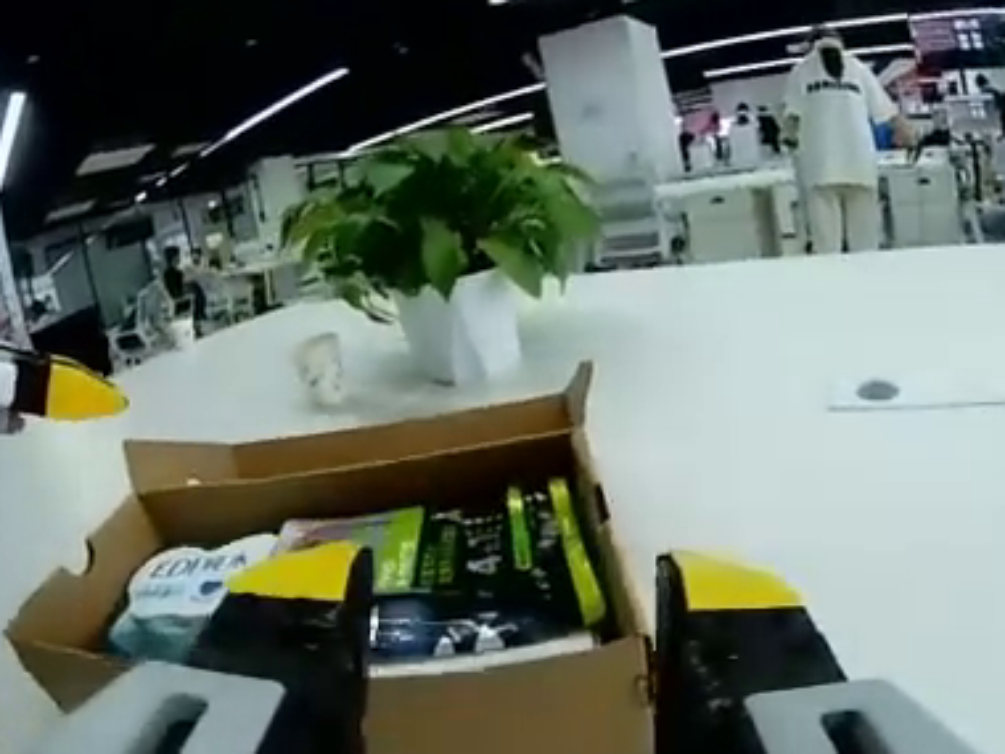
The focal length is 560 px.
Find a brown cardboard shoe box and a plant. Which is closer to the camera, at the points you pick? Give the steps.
Brown cardboard shoe box: pixel (564, 718), depth ≈ 14.4 cm
Plant: pixel (440, 207), depth ≈ 60.3 cm
Depths: 14.4 < 60.3
Closer: brown cardboard shoe box
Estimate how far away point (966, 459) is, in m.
0.272
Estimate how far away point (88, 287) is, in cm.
468.2
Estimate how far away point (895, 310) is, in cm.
56.6
